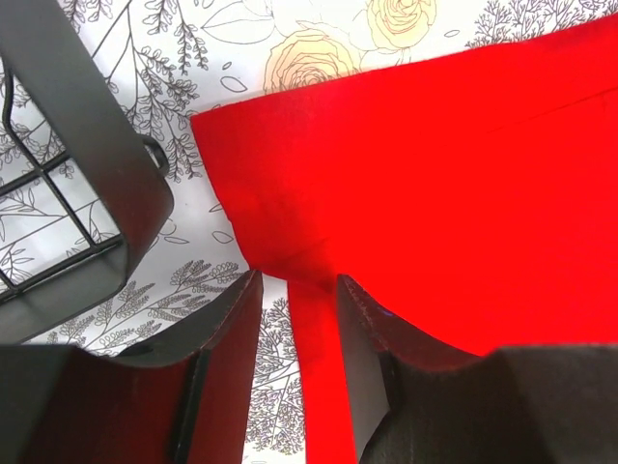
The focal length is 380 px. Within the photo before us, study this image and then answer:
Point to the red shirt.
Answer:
(435, 175)

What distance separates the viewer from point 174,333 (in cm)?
8.5

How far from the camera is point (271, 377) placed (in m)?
0.199

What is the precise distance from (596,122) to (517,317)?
96 mm

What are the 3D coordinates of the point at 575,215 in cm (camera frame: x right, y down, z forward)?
(12.8, -1.0, 17.5)

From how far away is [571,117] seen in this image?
6.19 inches

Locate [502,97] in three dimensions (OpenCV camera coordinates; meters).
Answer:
(0.081, -0.055, 0.150)

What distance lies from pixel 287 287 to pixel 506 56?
13.2 cm

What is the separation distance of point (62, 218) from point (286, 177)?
0.095 m

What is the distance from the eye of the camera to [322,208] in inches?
6.29

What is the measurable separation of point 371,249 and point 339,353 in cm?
6.0

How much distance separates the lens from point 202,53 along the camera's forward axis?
5.43 inches

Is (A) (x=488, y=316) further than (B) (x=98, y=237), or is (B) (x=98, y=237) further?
(A) (x=488, y=316)

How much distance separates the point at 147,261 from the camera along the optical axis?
0.547 ft

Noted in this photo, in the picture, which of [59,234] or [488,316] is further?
[488,316]

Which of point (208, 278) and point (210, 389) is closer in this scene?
point (210, 389)

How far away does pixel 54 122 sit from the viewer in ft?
0.252

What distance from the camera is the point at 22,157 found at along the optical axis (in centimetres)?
14.5
